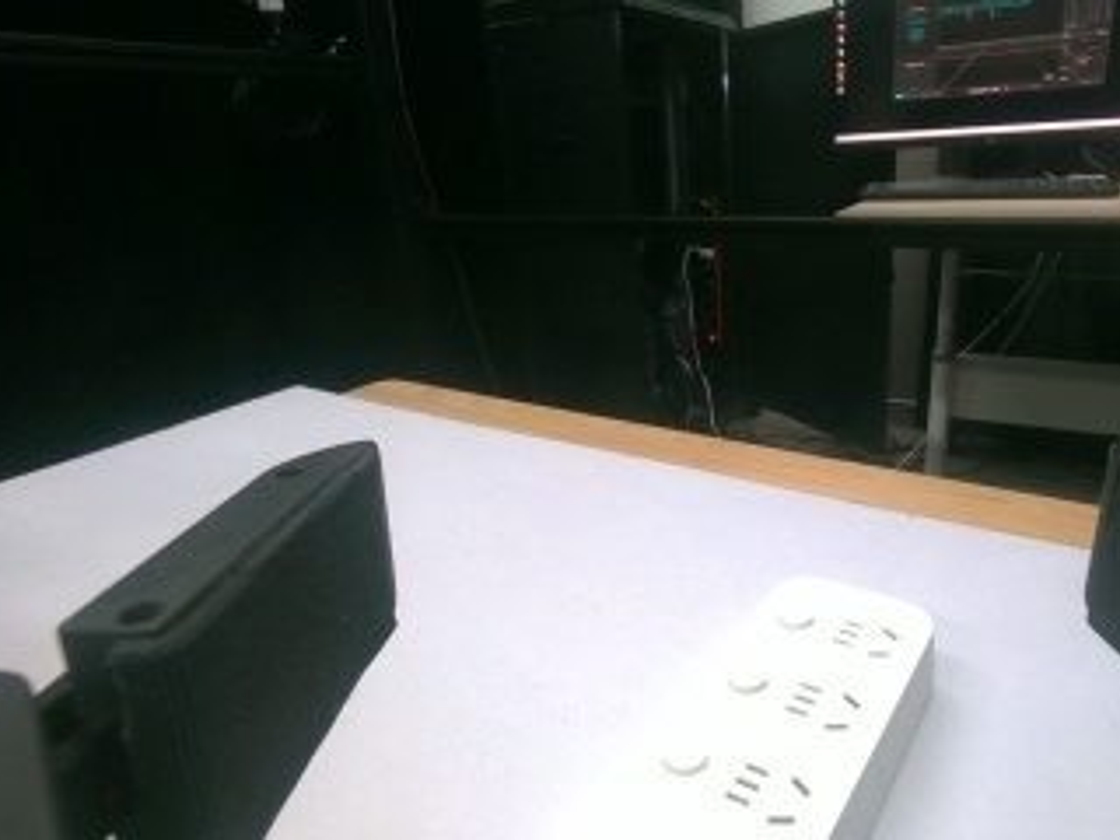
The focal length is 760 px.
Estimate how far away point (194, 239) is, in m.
1.204
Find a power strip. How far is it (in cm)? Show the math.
Position in the image: (789, 726)
Edges: (687, 682), (894, 778)
Apparent span = √((894 - 687)² + (778 - 682)²) = 228 px
Physical span ≈ 7.7 cm
Distance = focal length × physical span / apparent span = 760 × 7.7 / 228 = 25.7 cm
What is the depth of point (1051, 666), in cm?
32.4
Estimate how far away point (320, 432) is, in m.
0.641
